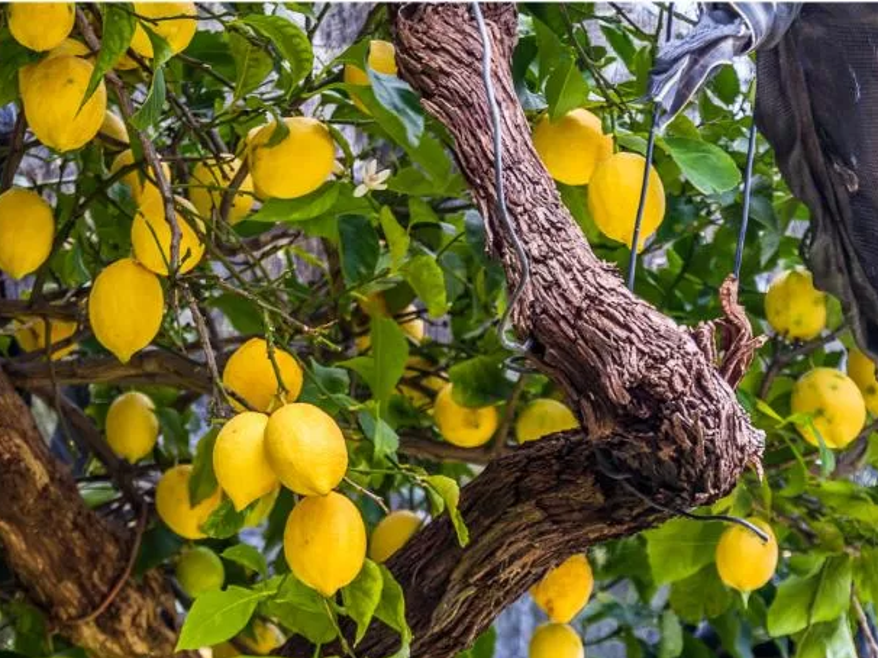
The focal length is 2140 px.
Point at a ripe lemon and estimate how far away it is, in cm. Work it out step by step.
Position in the image: (125, 307)
Opposite edges: (123, 361), (126, 258)
Size in the image = sqrt((126 - 123)^2 + (361 - 258)^2) = 103 px
Actual size ≈ 8.8 cm
Depth = focal length * actual size / size in the image = 2140 * 8.8 / 103 = 182.8 cm
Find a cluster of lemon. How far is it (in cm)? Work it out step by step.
Position in the image: (601, 174)
Opposite edges: (542, 116), (655, 231)
Size in the image = sqrt((655 - 542)^2 + (231 - 116)^2) = 161 px
Actual size ≈ 13.4 cm
Depth = focal length * actual size / size in the image = 2140 * 13.4 / 161 = 178.1 cm
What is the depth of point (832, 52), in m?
1.817
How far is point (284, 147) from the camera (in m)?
1.756
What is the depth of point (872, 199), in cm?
187.1
